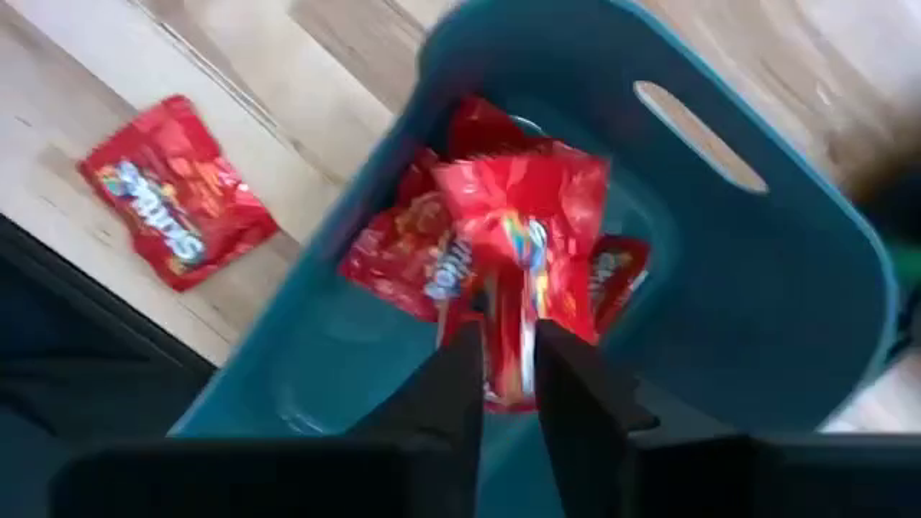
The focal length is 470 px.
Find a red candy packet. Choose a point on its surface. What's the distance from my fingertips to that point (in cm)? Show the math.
Where the fingertips would meet: pixel (515, 338), depth ≈ 10.9 cm
Red candy packet: pixel (159, 171), depth ≈ 23.9 cm
Ahead = object depth - fingertip depth = 23.9 - 10.9 = 13.0 cm
Right of the fingertips ≈ -17.2 cm
Down from the fingertips ≈ -6.4 cm
Total distance = √(ahead² + right² + down²) = √(13.0² + (-17.2)² + (-6.4)²) = 22.5 cm
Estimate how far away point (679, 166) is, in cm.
21.4
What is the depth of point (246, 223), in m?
0.251
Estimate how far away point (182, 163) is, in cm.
24.0
